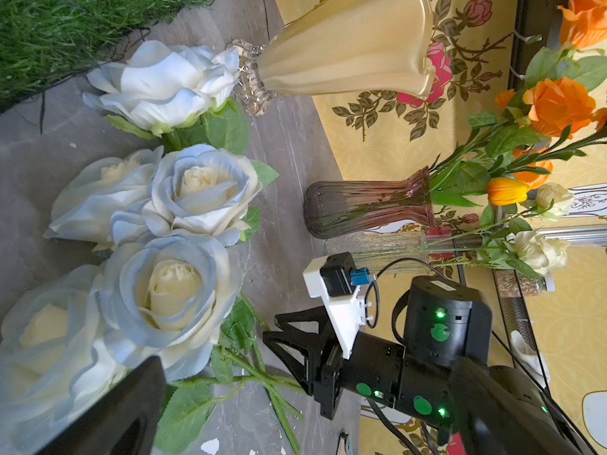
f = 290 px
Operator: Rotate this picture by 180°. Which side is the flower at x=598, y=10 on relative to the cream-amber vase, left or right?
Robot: Left.
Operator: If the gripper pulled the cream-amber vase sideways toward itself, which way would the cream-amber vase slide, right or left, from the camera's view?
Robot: Left.
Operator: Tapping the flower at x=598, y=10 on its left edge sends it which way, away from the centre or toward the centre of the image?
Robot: Away from the centre.
